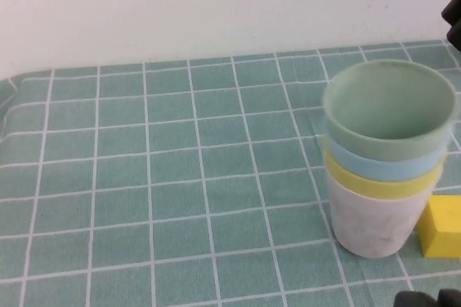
What's the grasp width for the green cup @ (392,109)? Give it in inches. Return JSON.

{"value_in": 3.1}

Depth of the light blue cup @ (401,171) from the viewer? Give it in inches. Return JSON.

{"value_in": 11.9}

What's the range from the camera to the green cup @ (392,109)? Give it in inches. Return JSON.

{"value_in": 13.3}

